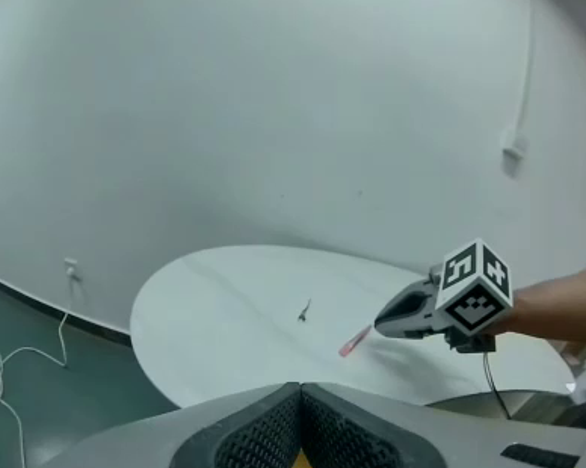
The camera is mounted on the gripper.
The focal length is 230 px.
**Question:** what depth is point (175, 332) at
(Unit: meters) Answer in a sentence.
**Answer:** Relative to the camera, point (175, 332) sits at a depth of 0.298 m.

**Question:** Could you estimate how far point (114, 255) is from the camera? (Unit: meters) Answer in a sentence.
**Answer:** In camera coordinates, point (114, 255) has a depth of 0.837 m.

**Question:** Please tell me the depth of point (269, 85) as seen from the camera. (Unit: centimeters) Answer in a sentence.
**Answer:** The depth of point (269, 85) is 66.0 cm.

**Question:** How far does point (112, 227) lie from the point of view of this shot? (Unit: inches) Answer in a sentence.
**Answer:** From the lens, point (112, 227) is about 31.6 in away.

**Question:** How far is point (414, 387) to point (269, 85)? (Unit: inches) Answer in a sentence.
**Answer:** Point (414, 387) and point (269, 85) are 32.9 in apart.

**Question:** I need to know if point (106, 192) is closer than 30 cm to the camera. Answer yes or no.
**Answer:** no

